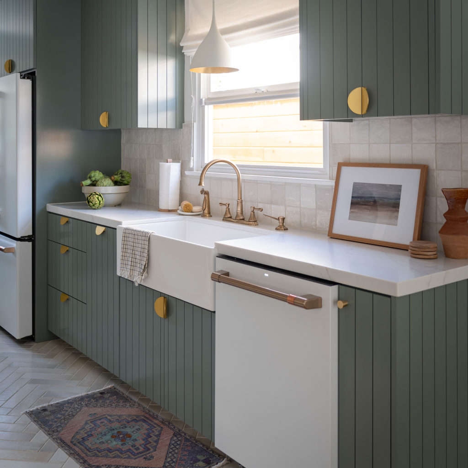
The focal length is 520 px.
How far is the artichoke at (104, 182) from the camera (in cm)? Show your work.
Opposite edges: (95, 183), (113, 183)
Physical span ≈ 12.2 cm
Span in pixels = 113 − 95 = 18 px
Depth = focal length × physical span / span in pixels = 520 × 12.2 / 18 = 352.4 cm
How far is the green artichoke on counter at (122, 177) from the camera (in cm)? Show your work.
Opposite edges: (112, 176), (131, 176)
Physical span ≈ 13.5 cm
Span in pixels = 131 − 112 = 19 px
Depth = focal length × physical span / span in pixels = 520 × 13.5 / 19 = 369.5 cm
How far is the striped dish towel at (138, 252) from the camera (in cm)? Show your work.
Opposite edges: (146, 230), (136, 285)
Physical span ≈ 28.3 cm
Span in pixels = √((146 − 136)² + (285 − 230)²) = 56 px
Depth = focal length × physical span / span in pixels = 520 × 28.3 / 56 = 262.8 cm
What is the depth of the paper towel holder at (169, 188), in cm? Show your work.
Opposite edges: (170, 159), (169, 211)
Physical span ≈ 33.3 cm
Span in pixels = √((170 − 169)² + (211 − 159)²) = 52 px
Depth = focal length × physical span / span in pixels = 520 × 33.3 / 52 = 333.0 cm
